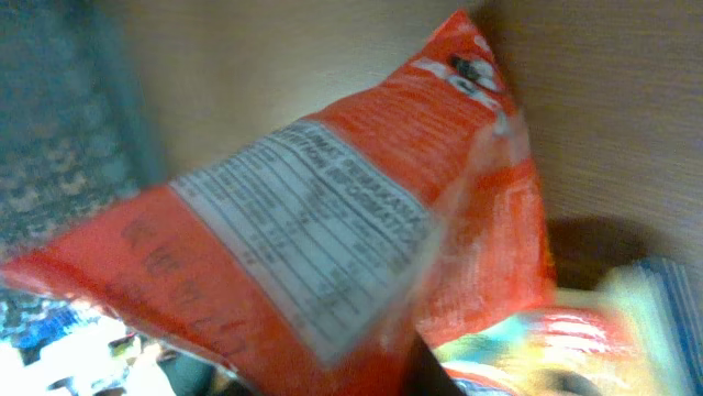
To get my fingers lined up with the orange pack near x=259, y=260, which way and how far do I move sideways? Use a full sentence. Lining my fingers up with the orange pack near x=259, y=260 takes a sideways move of 2 centimeters to the left.
